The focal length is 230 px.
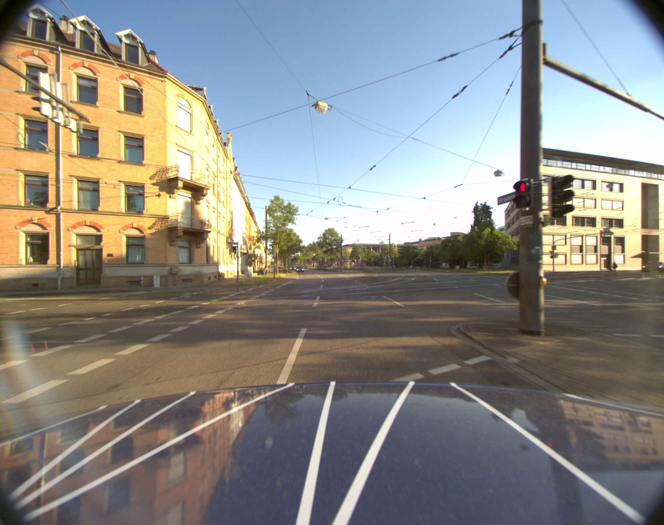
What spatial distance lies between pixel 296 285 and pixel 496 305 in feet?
43.4

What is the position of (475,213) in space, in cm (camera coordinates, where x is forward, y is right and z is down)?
(5198, 3160, -1158)

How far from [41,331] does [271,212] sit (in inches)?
989

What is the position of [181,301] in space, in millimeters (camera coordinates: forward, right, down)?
(11338, -7377, 1740)

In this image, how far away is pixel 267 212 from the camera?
32503 millimetres

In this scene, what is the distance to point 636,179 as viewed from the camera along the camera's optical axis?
47.5m

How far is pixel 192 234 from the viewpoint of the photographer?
18.4 metres

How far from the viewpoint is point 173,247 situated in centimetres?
1715

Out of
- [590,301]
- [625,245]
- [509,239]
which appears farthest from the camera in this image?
[625,245]

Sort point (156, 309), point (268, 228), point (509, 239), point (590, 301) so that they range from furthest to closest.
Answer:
point (509, 239) → point (268, 228) → point (590, 301) → point (156, 309)

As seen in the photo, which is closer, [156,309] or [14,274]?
[156,309]

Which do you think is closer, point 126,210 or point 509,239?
point 126,210

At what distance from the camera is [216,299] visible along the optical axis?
38.0 feet

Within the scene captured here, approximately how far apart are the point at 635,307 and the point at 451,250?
55472 millimetres

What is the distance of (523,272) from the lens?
479 centimetres

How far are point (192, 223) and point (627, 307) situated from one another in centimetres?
2528

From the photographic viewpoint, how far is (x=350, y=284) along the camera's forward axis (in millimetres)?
21337

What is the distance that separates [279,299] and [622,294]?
19001mm

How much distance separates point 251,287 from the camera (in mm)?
17935

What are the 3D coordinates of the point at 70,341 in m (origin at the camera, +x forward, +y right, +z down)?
(5.44, -6.14, 1.77)

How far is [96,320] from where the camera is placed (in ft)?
24.7

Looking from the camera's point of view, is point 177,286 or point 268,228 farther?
point 268,228

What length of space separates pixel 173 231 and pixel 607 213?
234 feet
